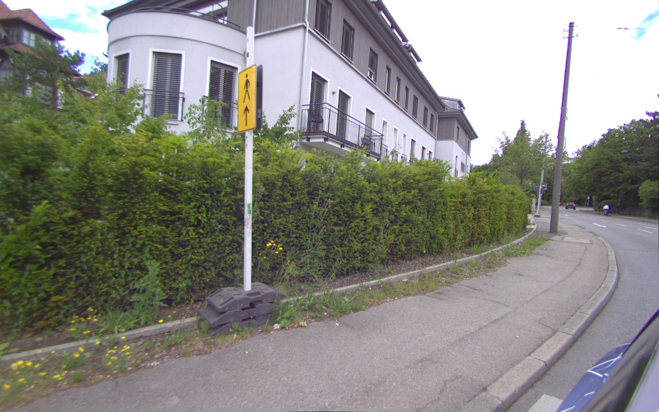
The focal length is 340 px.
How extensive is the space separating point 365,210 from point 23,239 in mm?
4271

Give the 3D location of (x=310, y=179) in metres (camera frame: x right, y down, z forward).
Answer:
(-0.23, -0.34, 5.21)

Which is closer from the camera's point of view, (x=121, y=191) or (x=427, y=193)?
(x=121, y=191)

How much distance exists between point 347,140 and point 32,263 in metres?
11.2

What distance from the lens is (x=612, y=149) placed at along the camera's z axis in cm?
5400

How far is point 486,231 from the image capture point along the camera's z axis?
940 cm

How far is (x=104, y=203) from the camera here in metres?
3.61

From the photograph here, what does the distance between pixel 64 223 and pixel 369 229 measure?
4.02 meters

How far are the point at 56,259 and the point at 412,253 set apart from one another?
5.60 meters

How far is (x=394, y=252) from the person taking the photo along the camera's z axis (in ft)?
21.2

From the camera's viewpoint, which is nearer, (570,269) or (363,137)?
(570,269)

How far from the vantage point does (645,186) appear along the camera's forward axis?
45381mm

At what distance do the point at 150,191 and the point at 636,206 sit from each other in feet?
244

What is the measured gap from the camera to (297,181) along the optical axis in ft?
16.0

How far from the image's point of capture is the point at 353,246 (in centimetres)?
550

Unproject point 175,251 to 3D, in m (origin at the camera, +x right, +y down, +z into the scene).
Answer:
(-1.69, 0.54, 3.87)

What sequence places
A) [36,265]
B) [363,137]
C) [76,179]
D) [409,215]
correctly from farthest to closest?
[363,137]
[409,215]
[76,179]
[36,265]

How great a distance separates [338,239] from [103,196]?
128 inches

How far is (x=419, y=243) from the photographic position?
6.85 meters

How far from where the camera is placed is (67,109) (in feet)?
26.1

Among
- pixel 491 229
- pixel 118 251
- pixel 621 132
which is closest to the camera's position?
pixel 118 251

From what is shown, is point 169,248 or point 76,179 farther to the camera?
point 169,248

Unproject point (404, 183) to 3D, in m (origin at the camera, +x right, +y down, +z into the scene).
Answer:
(1.52, -0.35, 6.53)
